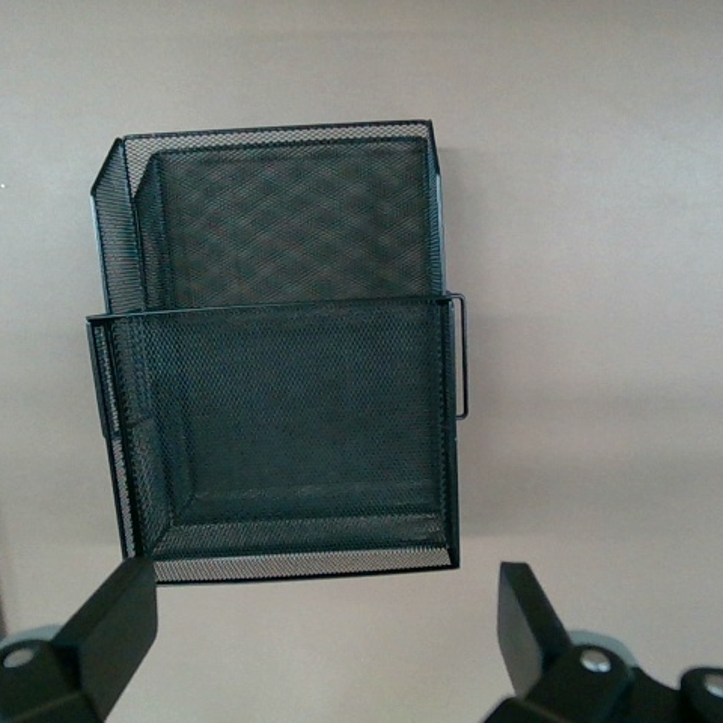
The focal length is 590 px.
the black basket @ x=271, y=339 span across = 25.4 centimeters
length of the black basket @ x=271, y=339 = 36.5 centimeters
